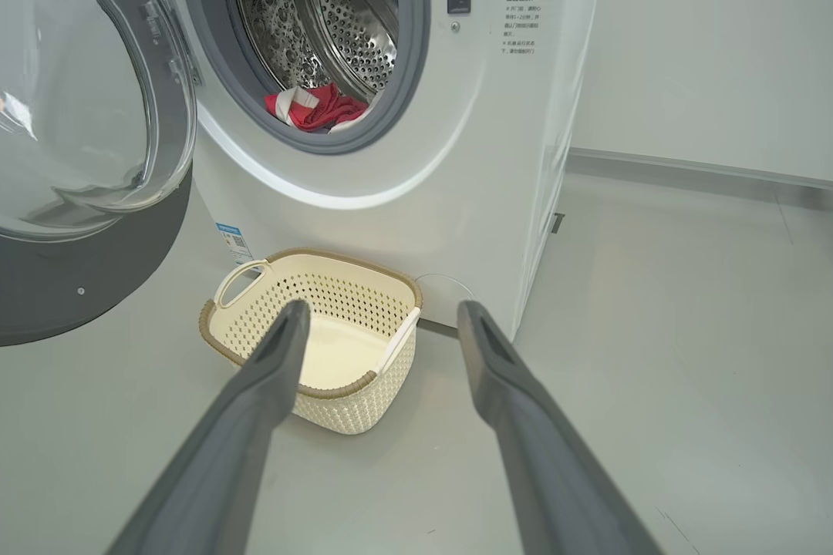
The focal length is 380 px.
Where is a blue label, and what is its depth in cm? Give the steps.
Position in the image: (234, 234)
Endpoints: (226, 225), (245, 261)
Size in the image = √((245 - 226)² + (261 - 225)²) = 41 px
True size ≈ 7.9 cm
Depth = focal length · true size / size in the image = 380 · 7.9 / 41 = 73.2 cm
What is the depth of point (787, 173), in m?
0.763
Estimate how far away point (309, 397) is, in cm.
46.2
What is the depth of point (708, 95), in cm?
73.6
